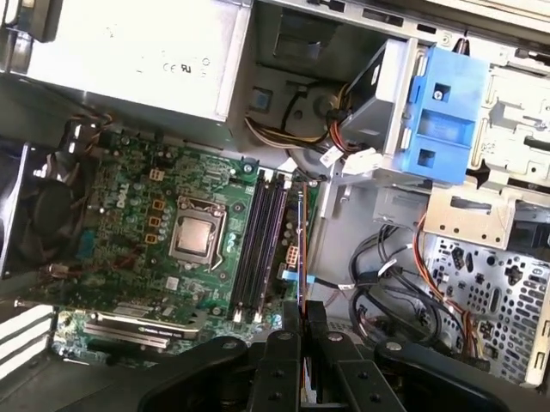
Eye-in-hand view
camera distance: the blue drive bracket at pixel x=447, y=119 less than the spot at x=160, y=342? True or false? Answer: true
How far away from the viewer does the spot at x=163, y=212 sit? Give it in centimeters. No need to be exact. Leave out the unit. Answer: 36
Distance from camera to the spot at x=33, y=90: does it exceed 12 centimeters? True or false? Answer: true
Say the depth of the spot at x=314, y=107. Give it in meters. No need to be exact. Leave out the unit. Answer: 0.38
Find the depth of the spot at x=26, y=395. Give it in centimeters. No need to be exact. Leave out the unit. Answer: 30
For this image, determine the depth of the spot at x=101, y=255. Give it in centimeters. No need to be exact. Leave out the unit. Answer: 36
